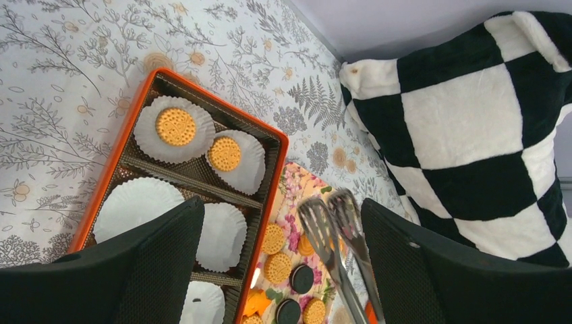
If the image is read out row by row starting from the top, is the round tan cookie @ 225,148 reached after the black cookie @ 303,273?
[1] yes [2] no
[2] no
Counting pixel rows from the top of the image, which of the black cookie @ 303,273 or the round tan cookie @ 225,148 has the higher row index?
[1] the round tan cookie [2] the black cookie
[2] the black cookie
